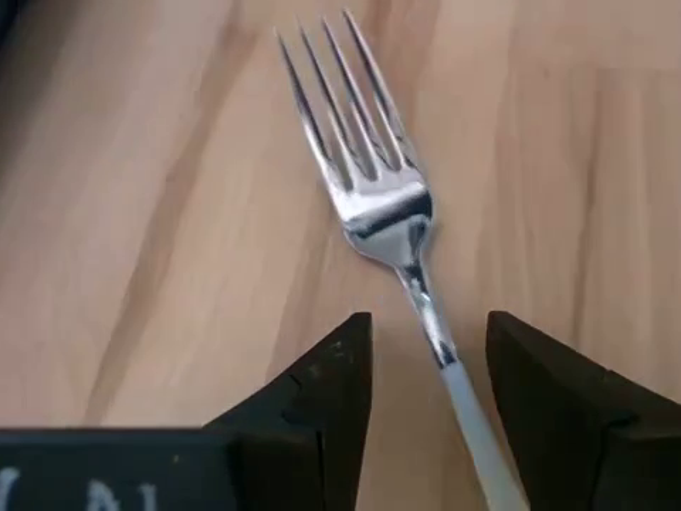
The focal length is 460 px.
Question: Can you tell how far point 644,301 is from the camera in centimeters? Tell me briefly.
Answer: 10.1 cm or so.

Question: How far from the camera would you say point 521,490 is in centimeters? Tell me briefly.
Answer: Roughly 9.6 cm from the viewpoint.

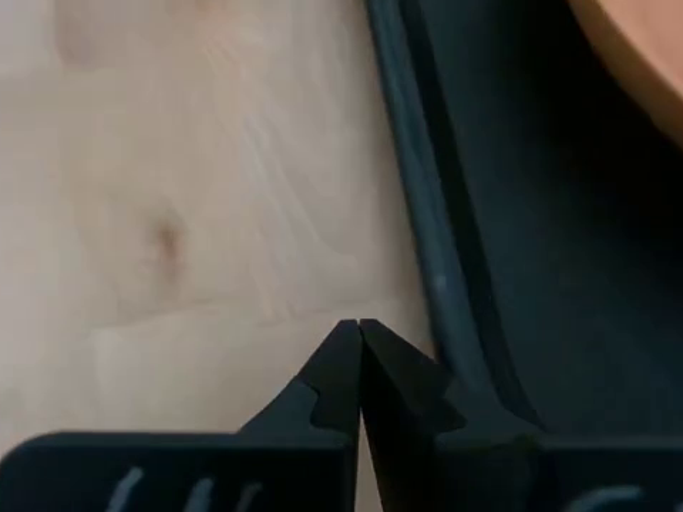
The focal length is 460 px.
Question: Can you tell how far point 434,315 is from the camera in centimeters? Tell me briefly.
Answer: 12.6 cm or so.

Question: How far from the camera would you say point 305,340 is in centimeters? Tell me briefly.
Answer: Roughly 12.7 cm from the viewpoint.

